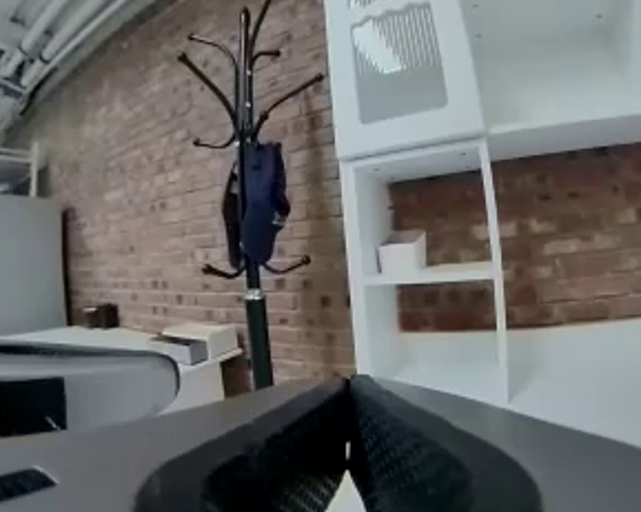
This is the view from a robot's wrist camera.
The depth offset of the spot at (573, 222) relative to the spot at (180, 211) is -2 ft.
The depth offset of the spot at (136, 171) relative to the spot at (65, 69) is -2 ft.
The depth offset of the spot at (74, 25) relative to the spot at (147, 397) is 5 ft.
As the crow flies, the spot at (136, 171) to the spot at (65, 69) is 6 ft.
